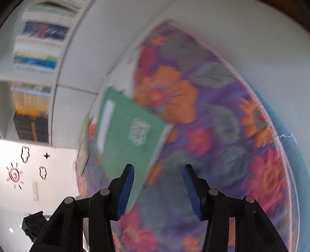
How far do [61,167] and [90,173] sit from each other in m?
1.588

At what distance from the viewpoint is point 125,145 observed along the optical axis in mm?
202

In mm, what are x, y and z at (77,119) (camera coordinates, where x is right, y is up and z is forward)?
(-375, 38, 534)

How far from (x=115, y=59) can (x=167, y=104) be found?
1.064 feet

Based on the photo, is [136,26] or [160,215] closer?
[160,215]

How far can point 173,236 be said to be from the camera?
4.19 inches

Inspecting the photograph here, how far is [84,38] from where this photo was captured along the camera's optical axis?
0.264 meters

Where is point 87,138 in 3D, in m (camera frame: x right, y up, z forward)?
(-0.247, -0.040, 0.416)

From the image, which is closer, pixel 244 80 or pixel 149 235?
pixel 244 80

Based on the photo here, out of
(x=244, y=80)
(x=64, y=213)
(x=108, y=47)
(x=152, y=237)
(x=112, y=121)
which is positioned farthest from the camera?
(x=108, y=47)

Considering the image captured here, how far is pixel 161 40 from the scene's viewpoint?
0.615 ft

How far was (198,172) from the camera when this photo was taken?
0.109 m

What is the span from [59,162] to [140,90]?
1.891 meters

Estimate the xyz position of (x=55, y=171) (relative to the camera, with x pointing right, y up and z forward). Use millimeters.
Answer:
(-1404, -605, 1274)

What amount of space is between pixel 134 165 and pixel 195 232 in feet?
0.403

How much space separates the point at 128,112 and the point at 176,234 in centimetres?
19.1

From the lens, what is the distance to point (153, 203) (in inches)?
5.45

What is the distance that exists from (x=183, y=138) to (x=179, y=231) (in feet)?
0.351

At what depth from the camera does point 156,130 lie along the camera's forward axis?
157 millimetres

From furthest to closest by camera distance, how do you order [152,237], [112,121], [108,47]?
[108,47], [112,121], [152,237]

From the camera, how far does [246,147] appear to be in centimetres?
8.3

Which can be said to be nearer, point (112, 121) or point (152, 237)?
point (152, 237)

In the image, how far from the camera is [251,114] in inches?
3.31
